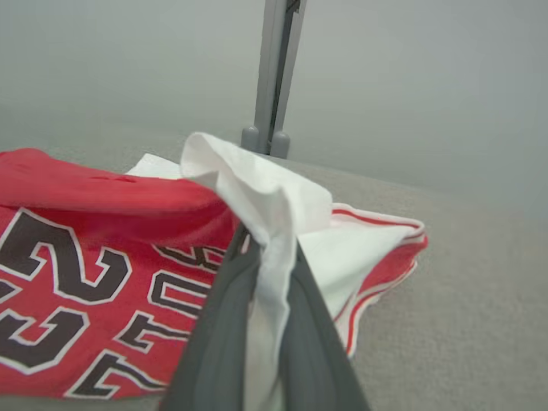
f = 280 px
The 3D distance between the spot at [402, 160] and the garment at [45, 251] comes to 59.0 cm.
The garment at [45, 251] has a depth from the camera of 18.4 cm.
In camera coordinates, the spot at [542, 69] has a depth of 41.9 cm.
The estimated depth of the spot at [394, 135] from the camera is 54.4 cm.
